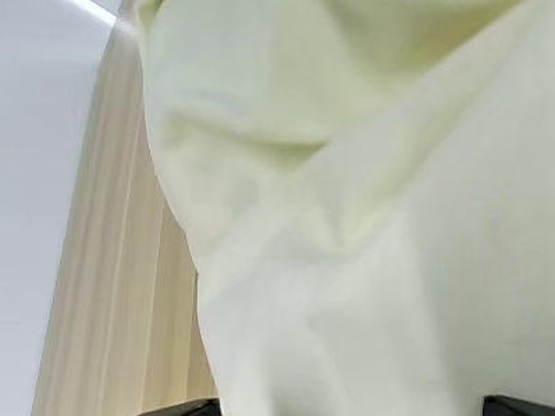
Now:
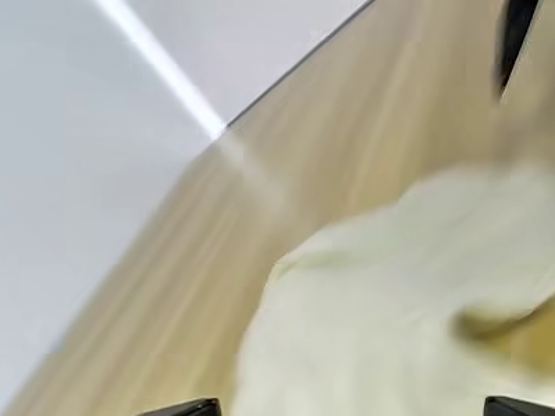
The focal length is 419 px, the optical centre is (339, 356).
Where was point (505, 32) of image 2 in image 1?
out of view
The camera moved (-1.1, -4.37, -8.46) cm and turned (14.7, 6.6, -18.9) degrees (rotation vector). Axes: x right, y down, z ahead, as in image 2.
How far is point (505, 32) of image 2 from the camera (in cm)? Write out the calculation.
Match in image 1: out of view, so can't triangulate
Depth by eye ~ 21.9 cm
